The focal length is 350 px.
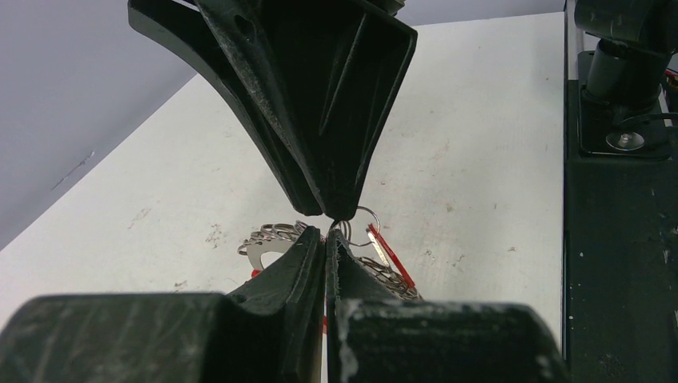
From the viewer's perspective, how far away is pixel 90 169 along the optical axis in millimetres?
603

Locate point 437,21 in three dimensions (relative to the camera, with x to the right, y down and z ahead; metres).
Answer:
(0.191, -0.330, 0.672)

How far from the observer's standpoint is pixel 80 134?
609 mm

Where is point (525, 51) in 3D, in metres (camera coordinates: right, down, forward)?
(0.272, -0.204, 0.505)

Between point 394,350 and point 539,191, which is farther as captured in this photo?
point 539,191

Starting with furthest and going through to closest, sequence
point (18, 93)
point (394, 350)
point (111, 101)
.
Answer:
point (111, 101) → point (18, 93) → point (394, 350)

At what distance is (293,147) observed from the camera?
0.135m

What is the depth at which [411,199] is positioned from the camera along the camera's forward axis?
0.369 m

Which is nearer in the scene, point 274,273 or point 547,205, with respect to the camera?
point 274,273

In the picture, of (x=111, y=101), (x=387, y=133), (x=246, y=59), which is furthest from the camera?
(x=111, y=101)

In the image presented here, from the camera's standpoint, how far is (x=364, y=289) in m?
0.081

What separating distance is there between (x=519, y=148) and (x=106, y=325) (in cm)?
41.6

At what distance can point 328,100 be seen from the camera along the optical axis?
13.1cm

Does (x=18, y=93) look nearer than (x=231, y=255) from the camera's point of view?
No

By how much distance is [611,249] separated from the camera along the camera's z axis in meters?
0.279

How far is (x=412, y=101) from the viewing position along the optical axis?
0.490m

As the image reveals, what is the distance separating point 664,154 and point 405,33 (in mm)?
336

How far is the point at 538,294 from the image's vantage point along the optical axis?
0.271 m

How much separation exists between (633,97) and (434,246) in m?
0.263

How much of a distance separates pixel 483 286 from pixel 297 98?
238mm

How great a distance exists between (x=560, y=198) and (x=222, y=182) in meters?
0.400

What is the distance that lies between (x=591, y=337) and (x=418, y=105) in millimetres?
333

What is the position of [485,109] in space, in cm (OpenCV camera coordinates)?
(18.5, -10.3, 43.7)
